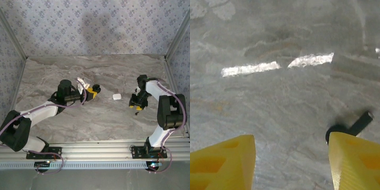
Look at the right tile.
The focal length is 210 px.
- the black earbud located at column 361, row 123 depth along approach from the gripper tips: 2 centimetres.
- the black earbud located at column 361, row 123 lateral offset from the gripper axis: Right: 4 centimetres.
